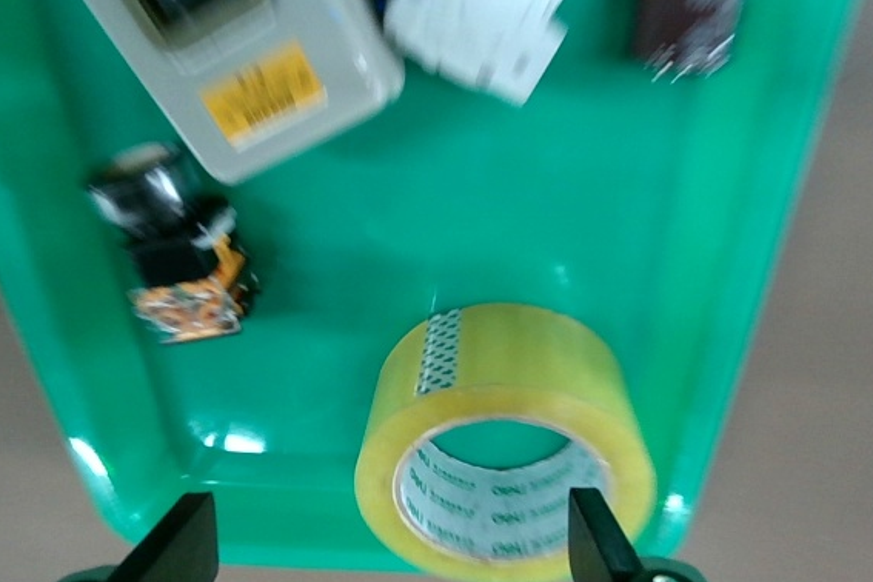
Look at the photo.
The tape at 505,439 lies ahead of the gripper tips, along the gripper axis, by 0.10 m.
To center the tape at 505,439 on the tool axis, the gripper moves 0.04 m right and 0.02 m down.
